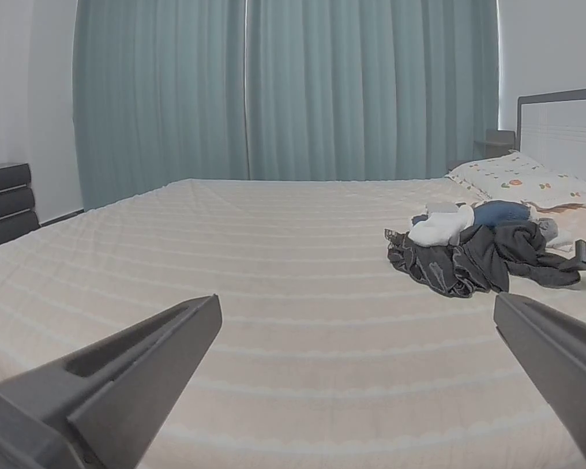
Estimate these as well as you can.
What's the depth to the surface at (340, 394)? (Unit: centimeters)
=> 37.9 cm.
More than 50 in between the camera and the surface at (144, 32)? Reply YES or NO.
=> YES.
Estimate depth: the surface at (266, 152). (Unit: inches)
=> 77.3 in.
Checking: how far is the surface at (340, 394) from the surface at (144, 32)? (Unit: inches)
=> 98.8 in.
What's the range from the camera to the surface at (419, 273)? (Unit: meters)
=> 0.603 m.
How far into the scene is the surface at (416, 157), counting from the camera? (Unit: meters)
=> 1.760 m.
